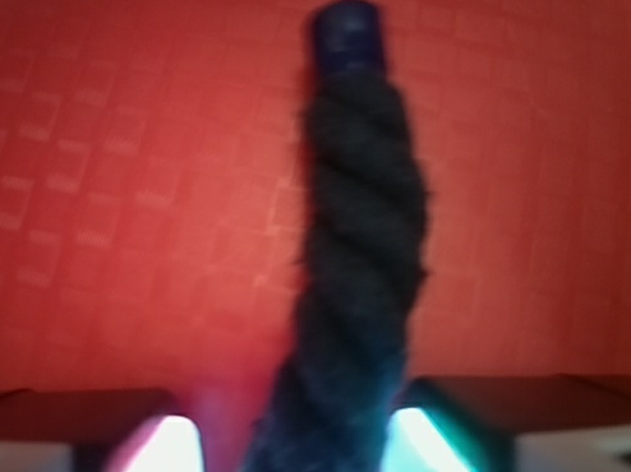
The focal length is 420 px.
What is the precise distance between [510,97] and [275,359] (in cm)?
6.4

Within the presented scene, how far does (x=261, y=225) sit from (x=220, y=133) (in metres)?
0.02

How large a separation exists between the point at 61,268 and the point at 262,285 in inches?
1.36

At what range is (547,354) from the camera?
0.236 ft

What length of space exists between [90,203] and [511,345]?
76 millimetres

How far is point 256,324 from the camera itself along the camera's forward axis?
0.07m

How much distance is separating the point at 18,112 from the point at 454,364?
9.0 centimetres

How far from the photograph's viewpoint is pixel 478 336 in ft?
0.23

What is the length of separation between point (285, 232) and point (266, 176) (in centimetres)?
1.1

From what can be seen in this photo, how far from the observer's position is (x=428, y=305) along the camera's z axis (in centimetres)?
7.2

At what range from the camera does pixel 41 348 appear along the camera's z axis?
0.07 metres

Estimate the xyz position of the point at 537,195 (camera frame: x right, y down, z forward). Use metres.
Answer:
(0.040, -0.007, 0.077)

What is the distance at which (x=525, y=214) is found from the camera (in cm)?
7.6

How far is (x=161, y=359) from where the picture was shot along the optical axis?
0.07 metres

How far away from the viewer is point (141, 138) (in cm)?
7.4

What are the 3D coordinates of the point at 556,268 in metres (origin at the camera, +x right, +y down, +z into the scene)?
(0.042, 0.006, 0.075)

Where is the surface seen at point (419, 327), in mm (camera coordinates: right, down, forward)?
(17, 15, 71)

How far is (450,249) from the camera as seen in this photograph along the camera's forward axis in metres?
0.07
